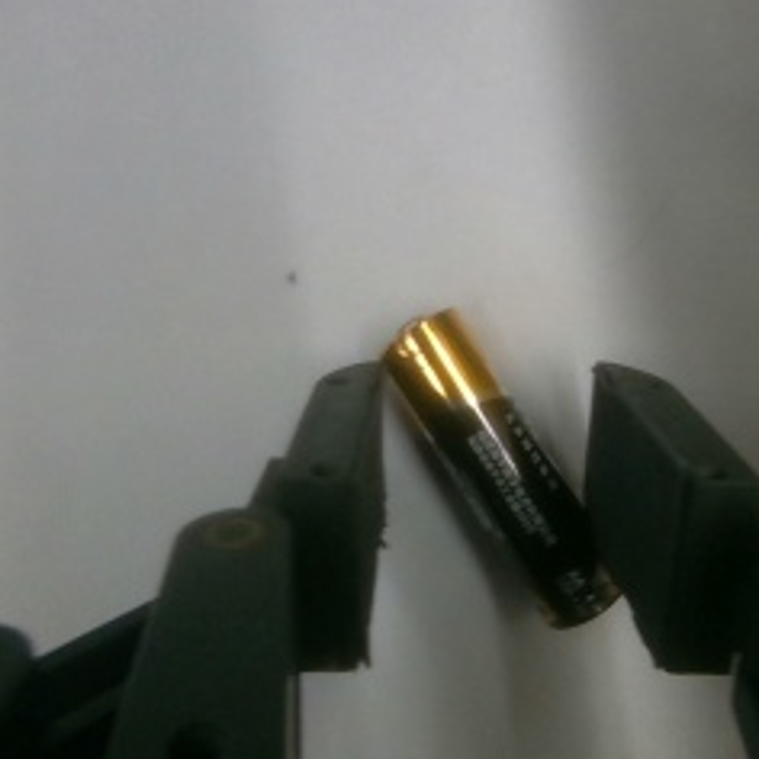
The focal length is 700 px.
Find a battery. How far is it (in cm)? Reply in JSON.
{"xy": [500, 471], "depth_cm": 10.0}
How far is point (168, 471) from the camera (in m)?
0.108
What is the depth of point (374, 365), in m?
0.106
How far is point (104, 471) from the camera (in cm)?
10.7
